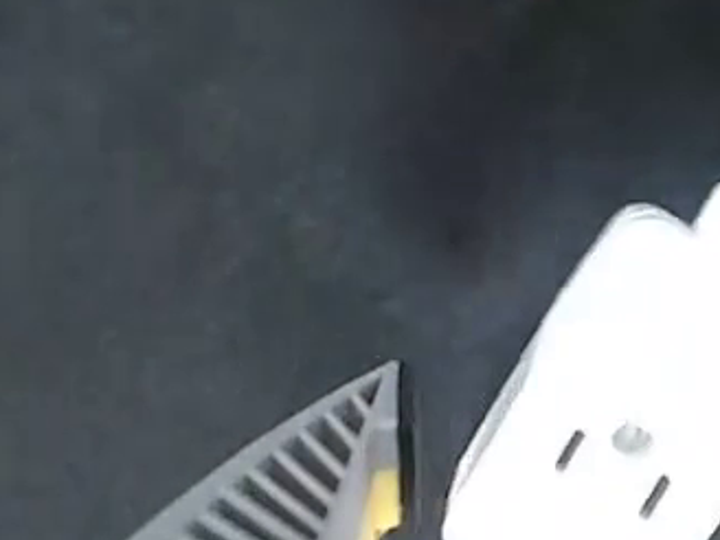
### What's the range from the camera to the white outlet socket at pixel (x=631, y=440) in mm? Say it as you would aloud.
One hundred fifteen millimetres

### Looking at this photo, what's the depth of the surface at (x=55, y=209) in mm? Say it as you would aloud.
One hundred forty-six millimetres

### camera to the surface at (x=71, y=34) distance pls
Report lengths in mm. Say it as you would aloud.
One hundred thirty-seven millimetres

### The surface at (x=47, y=365) is it farther from camera than the surface at (x=376, y=196)? (Y/N)
Y

### Of the two, the surface at (x=62, y=341) and the surface at (x=595, y=218), which one is farther back?
The surface at (x=62, y=341)

### More than 300 millimetres between the camera and the surface at (x=435, y=495)? (Y/N)
N

### Checking: how far is the surface at (x=55, y=209) from the white outlet socket at pixel (x=631, y=440) in mm? Say it as you would aloud.
Eighty-five millimetres

